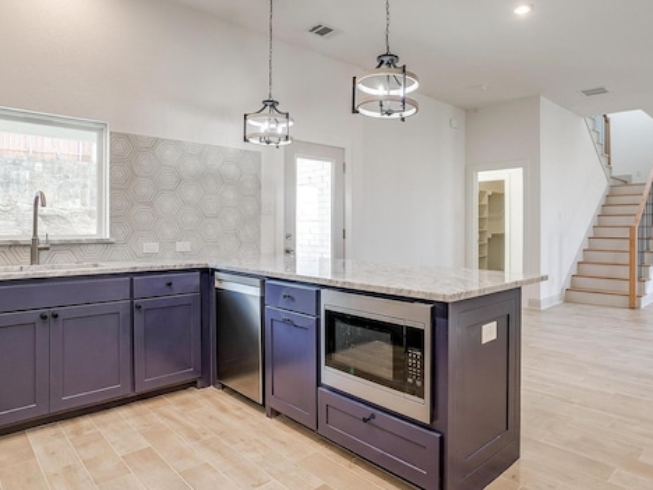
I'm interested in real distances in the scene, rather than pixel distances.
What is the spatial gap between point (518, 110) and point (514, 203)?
2314 millimetres

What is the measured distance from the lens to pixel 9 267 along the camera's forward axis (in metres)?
3.08

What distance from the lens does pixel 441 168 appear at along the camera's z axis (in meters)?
6.30

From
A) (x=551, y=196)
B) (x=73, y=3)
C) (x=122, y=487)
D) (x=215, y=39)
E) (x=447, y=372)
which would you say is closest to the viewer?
(x=447, y=372)

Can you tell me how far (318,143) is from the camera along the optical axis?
4711 millimetres

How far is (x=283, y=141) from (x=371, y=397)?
7.13 ft

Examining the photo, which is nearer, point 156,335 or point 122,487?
point 122,487

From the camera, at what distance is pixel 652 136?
857 cm

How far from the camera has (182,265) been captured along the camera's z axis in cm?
319

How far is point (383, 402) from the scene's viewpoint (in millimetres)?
2048

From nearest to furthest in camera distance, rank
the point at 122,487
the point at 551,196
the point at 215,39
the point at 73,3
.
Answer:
the point at 122,487 → the point at 73,3 → the point at 215,39 → the point at 551,196

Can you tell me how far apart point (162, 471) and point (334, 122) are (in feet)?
11.9

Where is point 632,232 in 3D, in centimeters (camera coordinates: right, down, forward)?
(424, -17, 582)

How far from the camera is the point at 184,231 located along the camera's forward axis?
385 centimetres

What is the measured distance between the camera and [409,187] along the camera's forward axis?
228 inches

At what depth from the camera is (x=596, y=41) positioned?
4107mm

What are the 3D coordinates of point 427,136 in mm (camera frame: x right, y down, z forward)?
(1411, -1510, 6061)

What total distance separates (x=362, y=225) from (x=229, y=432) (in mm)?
2982

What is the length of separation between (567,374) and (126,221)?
11.9 ft

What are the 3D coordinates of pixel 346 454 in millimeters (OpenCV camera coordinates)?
(112, 1079, 2343)

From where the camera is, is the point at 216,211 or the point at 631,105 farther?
the point at 631,105

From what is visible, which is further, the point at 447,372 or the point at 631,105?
the point at 631,105

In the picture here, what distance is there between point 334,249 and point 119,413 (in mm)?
2538
